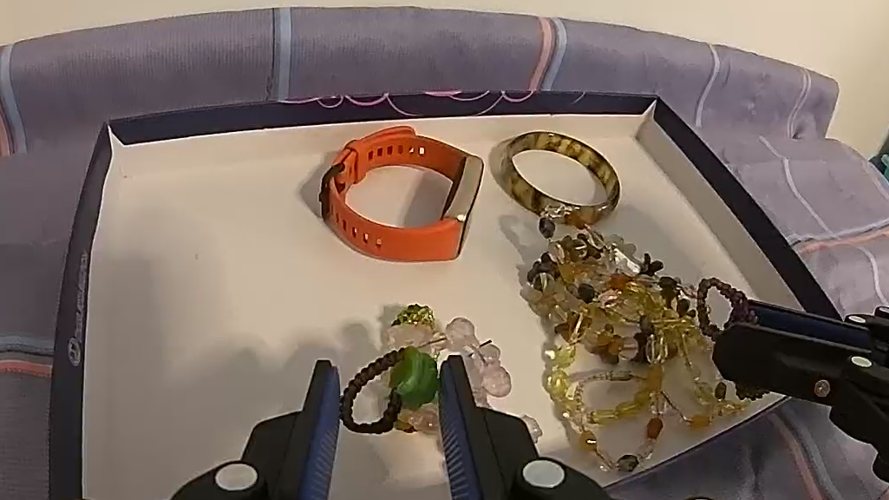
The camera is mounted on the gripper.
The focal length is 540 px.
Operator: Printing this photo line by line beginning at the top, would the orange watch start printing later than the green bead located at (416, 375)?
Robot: No
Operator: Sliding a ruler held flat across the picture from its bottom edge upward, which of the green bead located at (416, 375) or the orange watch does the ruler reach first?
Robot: The green bead
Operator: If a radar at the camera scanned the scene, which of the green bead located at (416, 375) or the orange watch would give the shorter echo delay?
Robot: The green bead
